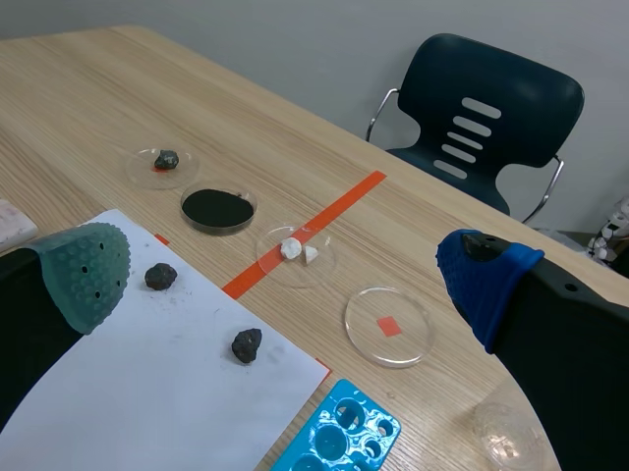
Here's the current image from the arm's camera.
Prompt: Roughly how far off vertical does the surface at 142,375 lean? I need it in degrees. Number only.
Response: 90

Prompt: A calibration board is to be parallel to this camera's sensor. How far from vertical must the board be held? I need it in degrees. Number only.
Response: 43

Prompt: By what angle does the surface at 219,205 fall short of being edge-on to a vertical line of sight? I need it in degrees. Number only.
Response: 89

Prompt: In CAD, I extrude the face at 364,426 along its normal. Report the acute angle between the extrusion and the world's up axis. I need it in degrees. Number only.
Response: 2

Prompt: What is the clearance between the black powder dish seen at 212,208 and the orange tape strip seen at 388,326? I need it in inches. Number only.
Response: 7

